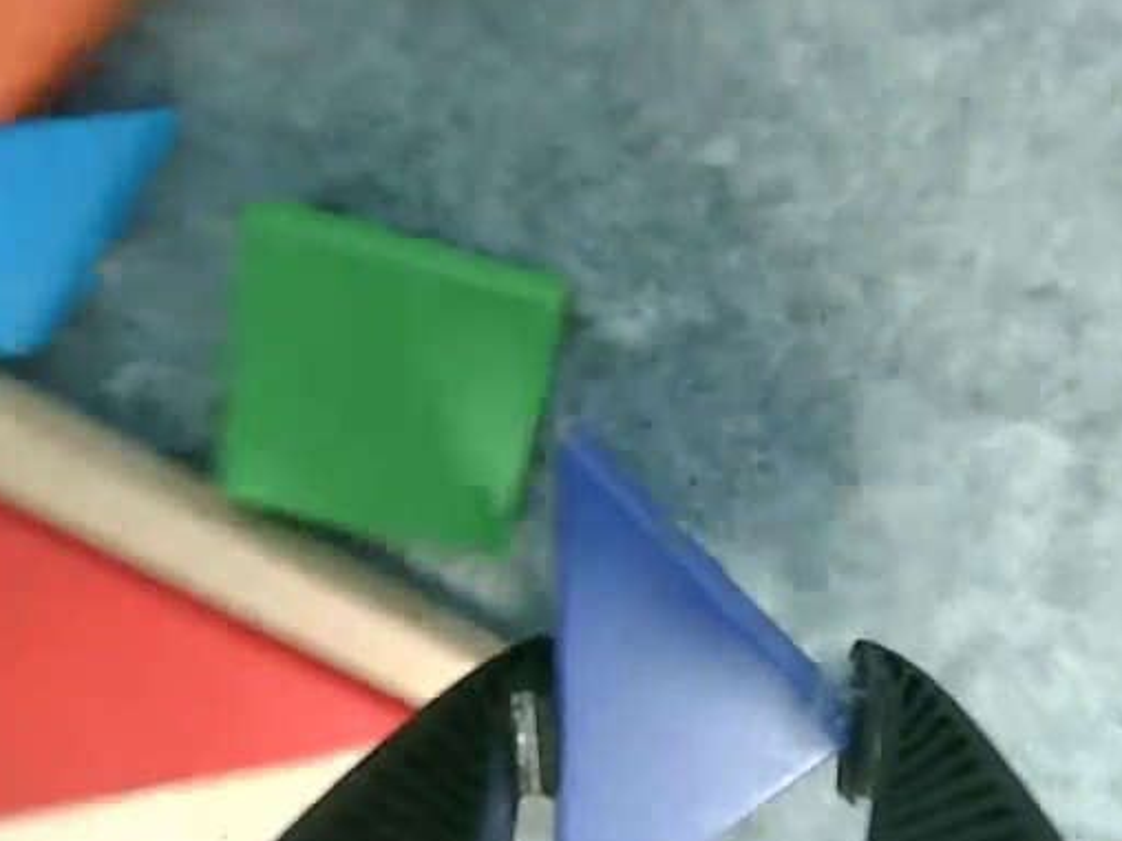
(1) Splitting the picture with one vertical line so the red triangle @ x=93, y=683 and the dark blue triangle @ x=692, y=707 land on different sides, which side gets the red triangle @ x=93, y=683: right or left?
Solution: left
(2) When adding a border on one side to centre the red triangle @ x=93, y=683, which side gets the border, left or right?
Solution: left
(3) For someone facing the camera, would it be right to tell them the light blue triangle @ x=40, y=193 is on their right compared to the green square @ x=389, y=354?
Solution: yes
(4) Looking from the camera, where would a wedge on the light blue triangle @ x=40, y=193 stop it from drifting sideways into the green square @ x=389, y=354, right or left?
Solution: right
